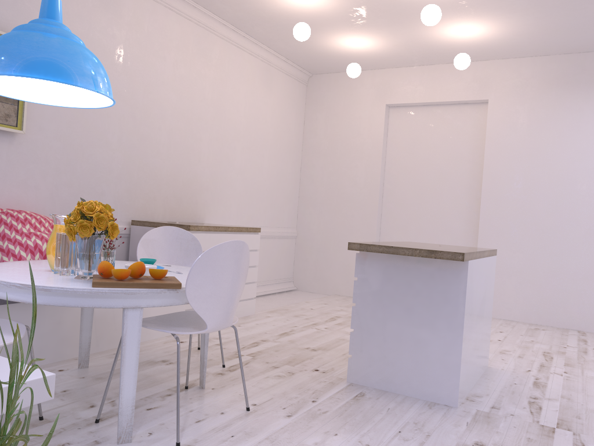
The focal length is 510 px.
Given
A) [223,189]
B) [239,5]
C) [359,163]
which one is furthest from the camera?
[359,163]

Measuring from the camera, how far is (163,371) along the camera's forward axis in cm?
304

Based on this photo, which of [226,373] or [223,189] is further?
[223,189]

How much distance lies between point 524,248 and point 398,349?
336 cm

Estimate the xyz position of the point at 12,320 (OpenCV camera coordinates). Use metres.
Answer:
(-1.18, 0.40, 2.13)

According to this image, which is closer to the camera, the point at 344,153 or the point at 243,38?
the point at 243,38

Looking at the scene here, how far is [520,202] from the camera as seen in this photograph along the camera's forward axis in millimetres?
5702

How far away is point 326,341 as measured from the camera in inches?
162

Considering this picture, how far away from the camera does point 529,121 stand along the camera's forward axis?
5680mm

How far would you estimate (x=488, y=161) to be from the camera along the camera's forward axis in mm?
5878

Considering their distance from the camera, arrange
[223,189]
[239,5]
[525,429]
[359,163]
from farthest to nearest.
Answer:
1. [359,163]
2. [223,189]
3. [239,5]
4. [525,429]

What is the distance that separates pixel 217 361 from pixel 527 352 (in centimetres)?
258

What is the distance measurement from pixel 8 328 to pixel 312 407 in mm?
1455

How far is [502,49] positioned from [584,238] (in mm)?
2192

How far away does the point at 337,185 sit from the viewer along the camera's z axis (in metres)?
6.79

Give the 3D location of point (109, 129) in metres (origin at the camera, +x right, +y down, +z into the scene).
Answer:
(-1.53, -0.77, 4.20)

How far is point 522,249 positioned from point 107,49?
4.62 meters

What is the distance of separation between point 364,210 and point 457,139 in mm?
1414

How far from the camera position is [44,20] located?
2124 millimetres

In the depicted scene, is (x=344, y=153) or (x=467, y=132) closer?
(x=467, y=132)

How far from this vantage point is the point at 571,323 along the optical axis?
543 centimetres

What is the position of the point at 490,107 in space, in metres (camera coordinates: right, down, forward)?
(2.21, -1.32, 5.88)

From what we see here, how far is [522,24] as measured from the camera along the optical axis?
4832 millimetres
